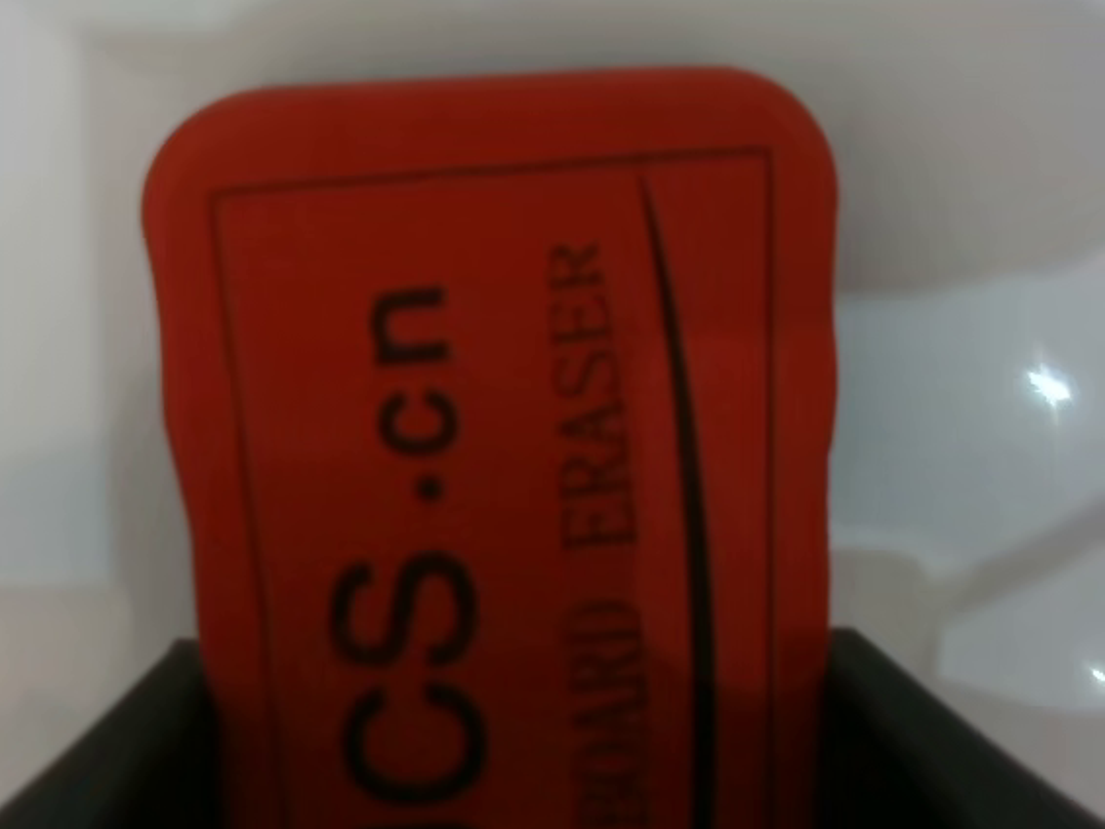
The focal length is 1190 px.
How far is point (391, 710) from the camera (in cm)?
9.5
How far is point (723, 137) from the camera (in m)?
0.089
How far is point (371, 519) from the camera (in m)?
0.092
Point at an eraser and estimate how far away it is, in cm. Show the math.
Location: (491, 451)
Edges: (178, 467), (826, 467)
Apparent size = 826 - 178 = 648 px
Actual size ≈ 5.1 cm
Depth = focal length * actual size / apparent size = 1190 * 5.1 / 648 = 9.4 cm
